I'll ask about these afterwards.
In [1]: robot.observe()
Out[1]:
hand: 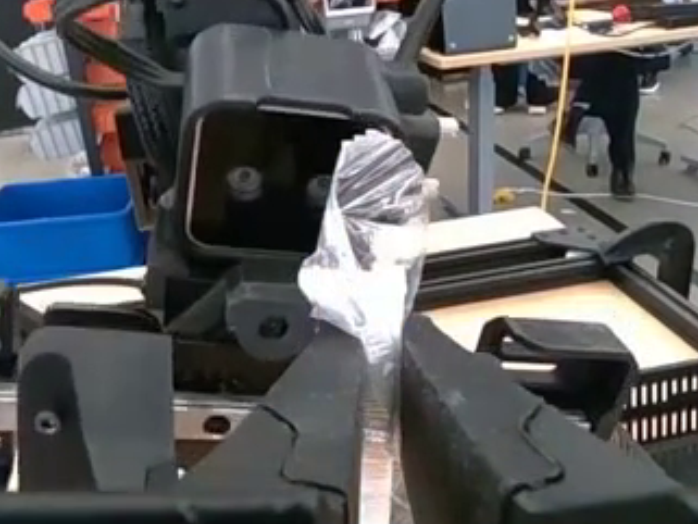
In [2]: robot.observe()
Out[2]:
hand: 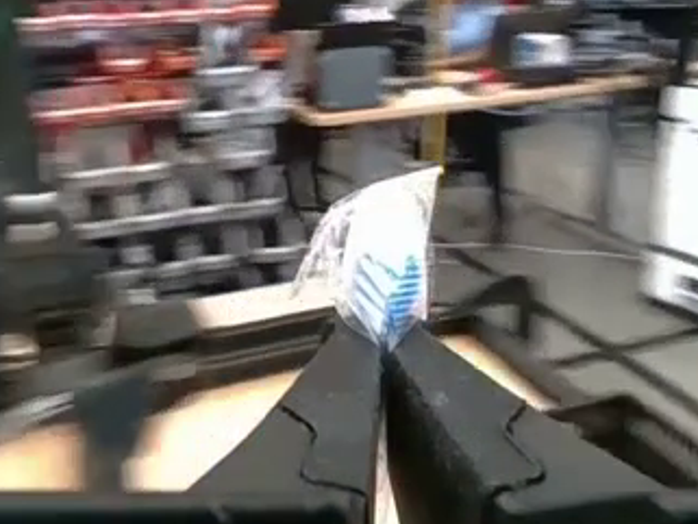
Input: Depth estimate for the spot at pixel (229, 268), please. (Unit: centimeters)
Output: Approximately 230.6 centimeters.
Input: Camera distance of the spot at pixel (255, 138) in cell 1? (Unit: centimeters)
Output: The depth is 15.1 centimeters.
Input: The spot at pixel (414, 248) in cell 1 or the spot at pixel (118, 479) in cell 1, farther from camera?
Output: I think the spot at pixel (118, 479) in cell 1.
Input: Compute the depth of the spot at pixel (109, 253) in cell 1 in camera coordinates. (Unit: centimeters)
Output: Approximately 209.0 centimeters.
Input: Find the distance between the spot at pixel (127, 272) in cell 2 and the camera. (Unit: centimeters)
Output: Somewhere near 217.2 centimeters.
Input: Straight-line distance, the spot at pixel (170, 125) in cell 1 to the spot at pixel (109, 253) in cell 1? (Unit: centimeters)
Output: The distance is about 199.9 centimeters.
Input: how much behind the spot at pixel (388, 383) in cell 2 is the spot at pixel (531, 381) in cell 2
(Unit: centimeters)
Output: 50.5 centimeters more distance.
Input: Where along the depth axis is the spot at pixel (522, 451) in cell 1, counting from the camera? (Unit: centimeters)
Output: About 6.6 centimeters.
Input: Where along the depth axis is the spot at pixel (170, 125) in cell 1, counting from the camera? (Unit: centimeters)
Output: The spot at pixel (170, 125) in cell 1 sits about 20.8 centimeters away.
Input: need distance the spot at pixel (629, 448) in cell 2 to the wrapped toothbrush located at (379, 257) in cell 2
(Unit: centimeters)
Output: Around 44.6 centimeters.
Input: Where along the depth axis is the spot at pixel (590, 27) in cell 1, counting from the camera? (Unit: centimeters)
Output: Around 234.6 centimeters.
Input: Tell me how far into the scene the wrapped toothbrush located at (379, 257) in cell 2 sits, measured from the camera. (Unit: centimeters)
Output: It's 10.0 centimeters away.
